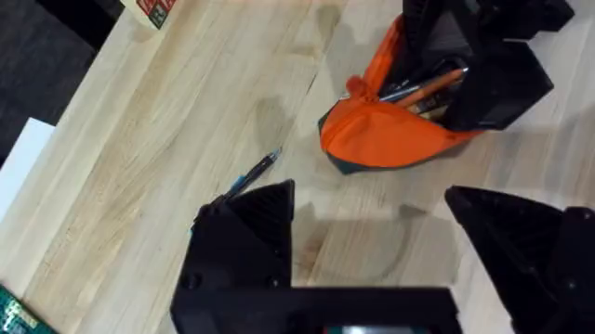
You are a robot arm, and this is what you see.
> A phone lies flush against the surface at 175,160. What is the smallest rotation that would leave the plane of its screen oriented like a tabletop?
Around 0°.
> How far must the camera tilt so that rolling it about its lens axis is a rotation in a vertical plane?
Around 73°.
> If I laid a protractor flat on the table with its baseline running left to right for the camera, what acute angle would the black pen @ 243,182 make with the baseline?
Around 39°.
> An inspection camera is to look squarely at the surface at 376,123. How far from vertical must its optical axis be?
Around 66°.
